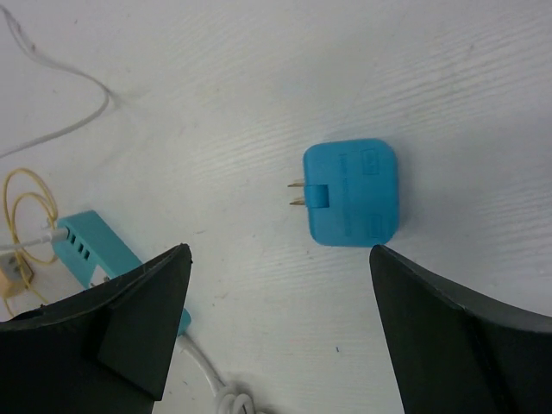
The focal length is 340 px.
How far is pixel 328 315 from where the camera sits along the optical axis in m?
0.247

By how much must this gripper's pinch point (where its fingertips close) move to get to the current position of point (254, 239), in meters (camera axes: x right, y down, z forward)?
(-0.021, 0.003, 0.112)

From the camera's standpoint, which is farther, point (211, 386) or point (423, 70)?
point (211, 386)

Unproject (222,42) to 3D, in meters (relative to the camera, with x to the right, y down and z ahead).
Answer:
(-0.042, -0.118, 0.235)

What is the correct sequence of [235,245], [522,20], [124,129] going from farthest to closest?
[124,129]
[235,245]
[522,20]

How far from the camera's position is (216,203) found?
0.270 metres

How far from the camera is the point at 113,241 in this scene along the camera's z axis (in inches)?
12.93

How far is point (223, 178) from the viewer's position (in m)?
0.261

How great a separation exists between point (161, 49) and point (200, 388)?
12.17 inches

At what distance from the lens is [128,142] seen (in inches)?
11.77

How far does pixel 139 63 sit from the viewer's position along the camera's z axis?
27.2 centimetres

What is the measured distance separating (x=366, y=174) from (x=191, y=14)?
0.172 m

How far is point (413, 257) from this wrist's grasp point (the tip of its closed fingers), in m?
0.102

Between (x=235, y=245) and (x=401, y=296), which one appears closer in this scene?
(x=401, y=296)

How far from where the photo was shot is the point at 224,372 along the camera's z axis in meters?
0.312

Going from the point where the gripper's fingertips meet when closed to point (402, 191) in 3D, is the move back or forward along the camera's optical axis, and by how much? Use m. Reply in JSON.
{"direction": "forward", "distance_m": 0.054}

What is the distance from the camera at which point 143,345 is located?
10.0cm

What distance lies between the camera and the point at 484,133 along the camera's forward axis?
178mm

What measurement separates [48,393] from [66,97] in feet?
1.117

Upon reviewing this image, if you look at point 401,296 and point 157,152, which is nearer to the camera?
point 401,296

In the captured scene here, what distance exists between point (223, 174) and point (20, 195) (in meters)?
0.308

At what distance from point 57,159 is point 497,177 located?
0.395 meters

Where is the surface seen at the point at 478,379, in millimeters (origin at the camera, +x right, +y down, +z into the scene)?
(40, 35, 69)

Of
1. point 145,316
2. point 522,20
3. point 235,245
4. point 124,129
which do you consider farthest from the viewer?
point 124,129

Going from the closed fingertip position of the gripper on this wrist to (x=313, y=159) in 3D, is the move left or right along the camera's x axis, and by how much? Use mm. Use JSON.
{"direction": "right", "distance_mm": 20}

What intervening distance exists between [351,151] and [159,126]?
167mm

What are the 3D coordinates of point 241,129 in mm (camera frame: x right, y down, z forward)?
(-29, -59, 244)
